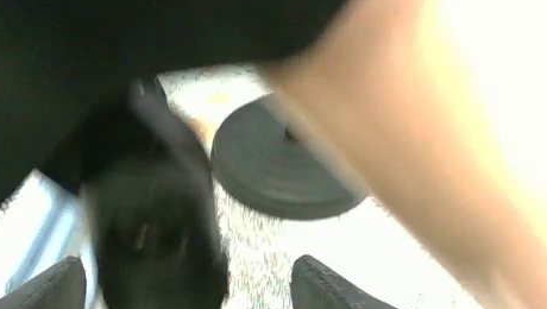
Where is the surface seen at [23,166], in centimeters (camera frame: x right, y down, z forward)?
(-2.9, 0.1, 5.6)

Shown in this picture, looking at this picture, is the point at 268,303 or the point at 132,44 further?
the point at 268,303

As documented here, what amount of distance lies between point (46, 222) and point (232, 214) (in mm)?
114

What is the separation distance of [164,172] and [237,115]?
0.964ft

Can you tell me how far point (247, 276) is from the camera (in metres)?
0.282

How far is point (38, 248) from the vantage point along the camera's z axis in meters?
0.280

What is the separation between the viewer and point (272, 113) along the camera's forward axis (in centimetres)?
36.3

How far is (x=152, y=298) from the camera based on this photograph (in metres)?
0.084

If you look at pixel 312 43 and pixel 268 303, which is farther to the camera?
pixel 268 303

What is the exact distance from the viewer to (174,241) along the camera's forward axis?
7.8 centimetres

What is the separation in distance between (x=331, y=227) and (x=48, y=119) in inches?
10.69

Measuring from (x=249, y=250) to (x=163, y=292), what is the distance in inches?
8.45

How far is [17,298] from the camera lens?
0.320ft

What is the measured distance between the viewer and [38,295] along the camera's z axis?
0.100m

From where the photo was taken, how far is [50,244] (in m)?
0.283

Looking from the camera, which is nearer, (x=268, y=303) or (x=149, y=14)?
(x=149, y=14)

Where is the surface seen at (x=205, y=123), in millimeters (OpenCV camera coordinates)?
(-51, -23, 377)

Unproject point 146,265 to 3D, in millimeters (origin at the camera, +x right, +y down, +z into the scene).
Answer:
(-20, 18, 79)

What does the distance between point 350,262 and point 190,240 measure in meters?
0.230

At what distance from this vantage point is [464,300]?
0.946 ft

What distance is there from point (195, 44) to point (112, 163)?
0.025 metres
